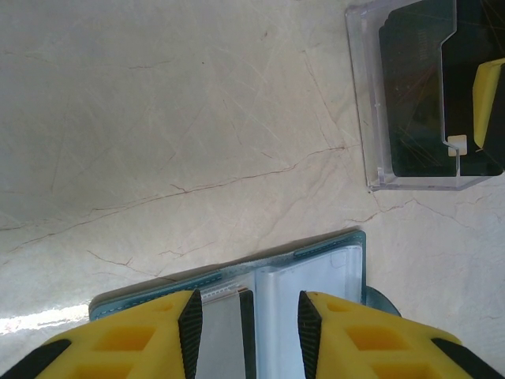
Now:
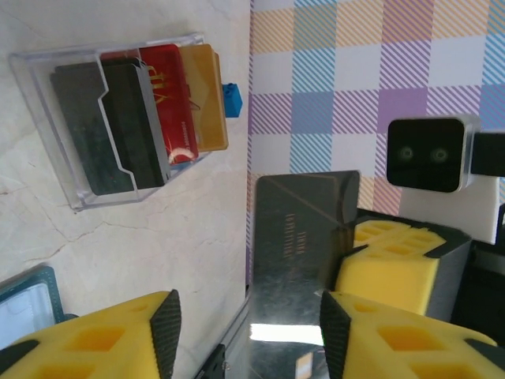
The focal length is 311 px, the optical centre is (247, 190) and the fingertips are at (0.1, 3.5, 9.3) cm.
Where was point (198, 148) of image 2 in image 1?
out of view
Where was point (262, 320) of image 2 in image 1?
out of view
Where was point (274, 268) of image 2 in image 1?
out of view
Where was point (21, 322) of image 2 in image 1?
[338, 278]
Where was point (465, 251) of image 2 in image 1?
out of view
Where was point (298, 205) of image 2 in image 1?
out of view
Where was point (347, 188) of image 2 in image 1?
out of view
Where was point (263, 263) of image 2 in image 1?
out of view
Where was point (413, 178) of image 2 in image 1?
out of view
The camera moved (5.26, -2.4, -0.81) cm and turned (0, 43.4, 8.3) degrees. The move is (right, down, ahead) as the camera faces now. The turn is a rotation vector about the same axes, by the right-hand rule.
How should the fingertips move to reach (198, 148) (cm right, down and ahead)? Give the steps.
In image 1: out of view, so can't triangulate
Depth by eye ≈ 27.3 cm
Right of the camera = (x - centre x) · depth / focal length = (198 - 247) · 27.3 / 311 = -4.3 cm
Down from the camera = (y - centre y) · depth / focal length = (148 - 190) · 27.3 / 311 = -3.7 cm
Offset = (right, down, depth) - fingertips = (-4.3, -3.7, 27.3) - (0.1, 3.5, 9.3) = (-4.4, -7.2, 18.0) cm
Between the fingers? no
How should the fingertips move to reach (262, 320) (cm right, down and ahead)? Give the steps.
In image 1: out of view, so can't triangulate
Depth by eye ≈ 11.0 cm
Right of the camera = (x - centre x) · depth / focal length = (262 - 247) · 11.0 / 311 = 0.5 cm
Down from the camera = (y - centre y) · depth / focal length = (320 - 190) · 11.0 / 311 = 4.6 cm
Offset = (right, down, depth) - fingertips = (0.5, 4.6, 11.0) - (0.1, 3.5, 9.3) = (0.4, 1.1, 1.7) cm
Between the fingers? maybe
